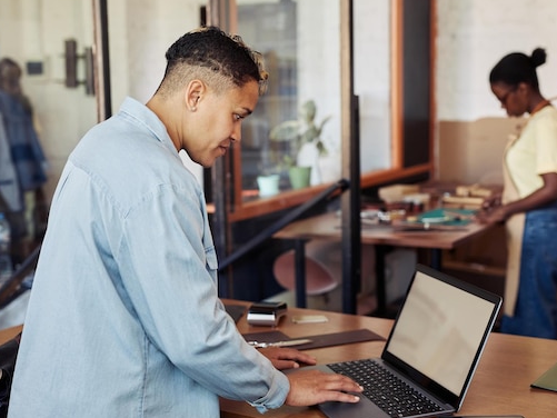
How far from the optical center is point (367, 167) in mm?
5607

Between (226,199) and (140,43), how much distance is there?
1736mm

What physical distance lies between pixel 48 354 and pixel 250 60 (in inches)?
26.6

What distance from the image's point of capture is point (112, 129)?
5.52 feet

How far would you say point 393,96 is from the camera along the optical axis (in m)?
6.02

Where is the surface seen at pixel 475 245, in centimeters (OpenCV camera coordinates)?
(124, 23, 565)

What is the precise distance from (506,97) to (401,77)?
185 centimetres

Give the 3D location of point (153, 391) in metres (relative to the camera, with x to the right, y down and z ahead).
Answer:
(-0.23, 0.33, 1.66)

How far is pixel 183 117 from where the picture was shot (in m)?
1.75

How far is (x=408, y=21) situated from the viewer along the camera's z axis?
5976 millimetres

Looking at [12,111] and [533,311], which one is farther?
[12,111]

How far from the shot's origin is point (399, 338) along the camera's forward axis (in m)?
2.22

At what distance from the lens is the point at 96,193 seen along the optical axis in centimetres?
160

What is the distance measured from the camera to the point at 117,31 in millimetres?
5553

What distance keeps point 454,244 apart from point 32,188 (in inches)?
126

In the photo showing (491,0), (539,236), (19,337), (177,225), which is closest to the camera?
(177,225)

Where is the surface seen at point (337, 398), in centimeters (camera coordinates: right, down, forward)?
(12, 40, 191)

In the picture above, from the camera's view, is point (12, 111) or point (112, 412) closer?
point (112, 412)

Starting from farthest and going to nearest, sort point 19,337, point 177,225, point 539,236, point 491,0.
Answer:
1. point 491,0
2. point 539,236
3. point 19,337
4. point 177,225

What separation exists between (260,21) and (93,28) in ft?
3.55

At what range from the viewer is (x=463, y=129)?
613cm

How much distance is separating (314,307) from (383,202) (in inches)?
39.6

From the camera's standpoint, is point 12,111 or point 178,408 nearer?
point 178,408
